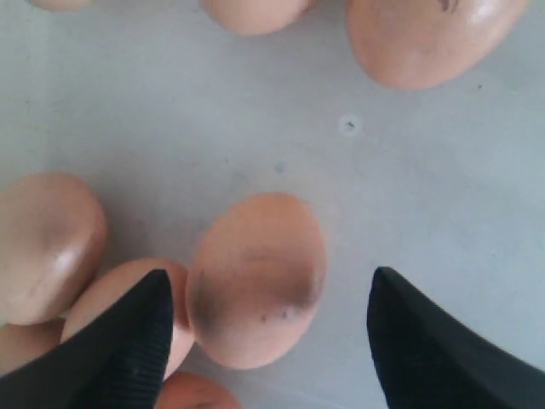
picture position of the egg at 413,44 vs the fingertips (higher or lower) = higher
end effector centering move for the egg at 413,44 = 33 millimeters right and 69 millimeters up
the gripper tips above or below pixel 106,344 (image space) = above
